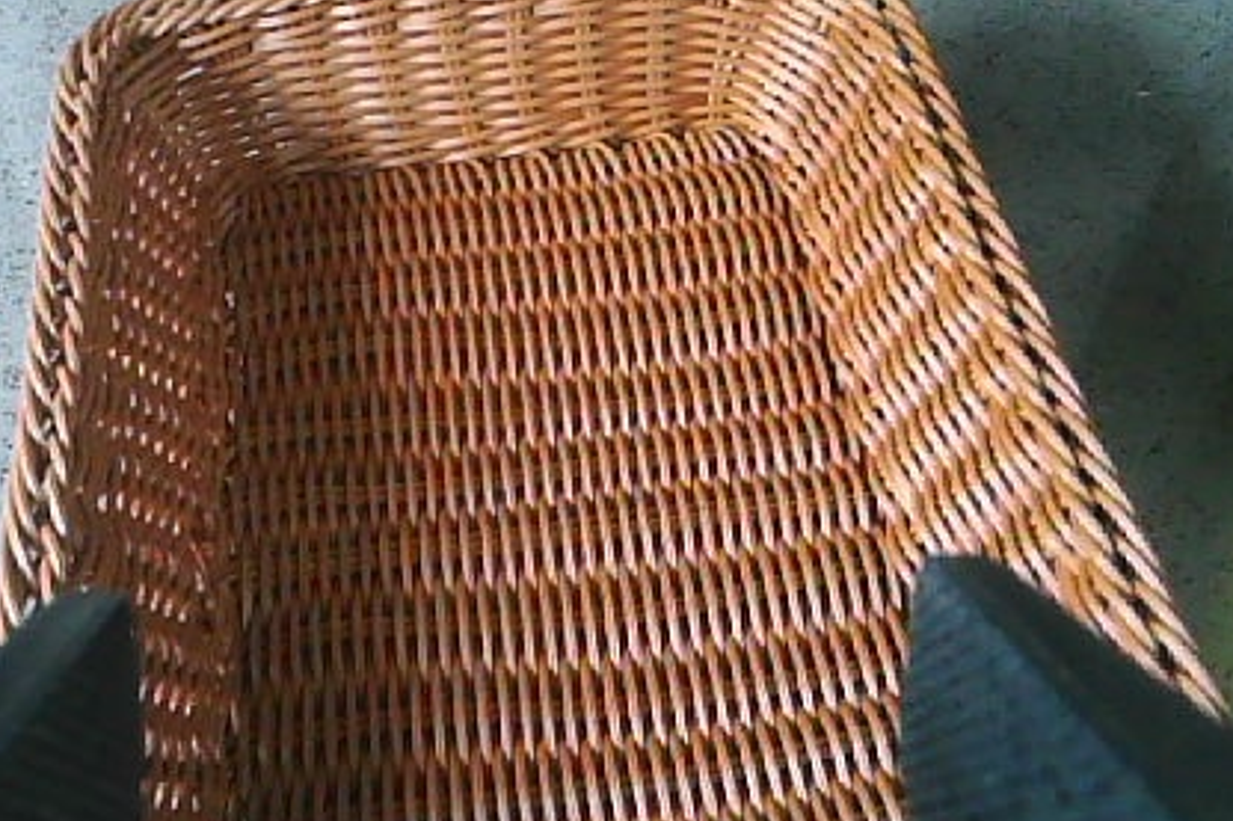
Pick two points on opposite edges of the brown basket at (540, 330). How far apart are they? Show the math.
True span ~ 24.5 cm
Edges: (8, 500), (1114, 487)
Span in the image = sqrt((1114 - 8)**2 + (500 - 487)**2) = 1106 px
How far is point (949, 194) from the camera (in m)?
0.37
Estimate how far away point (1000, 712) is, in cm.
9.7
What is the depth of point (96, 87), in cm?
41.0
